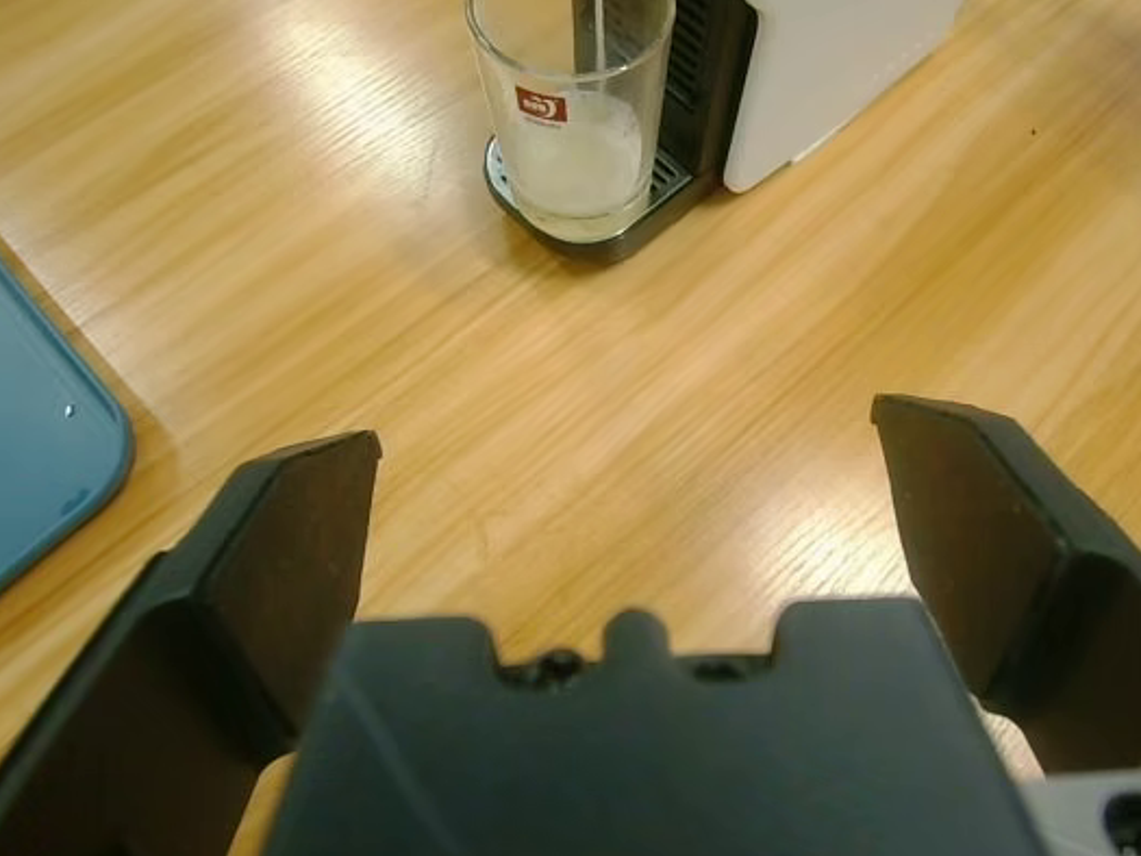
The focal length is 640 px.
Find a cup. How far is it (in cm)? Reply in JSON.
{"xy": [570, 150], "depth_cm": 24.5}
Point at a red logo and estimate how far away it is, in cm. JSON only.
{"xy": [546, 107], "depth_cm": 22.6}
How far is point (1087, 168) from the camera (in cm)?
34.7
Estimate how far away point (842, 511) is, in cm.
28.1
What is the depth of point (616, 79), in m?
0.221
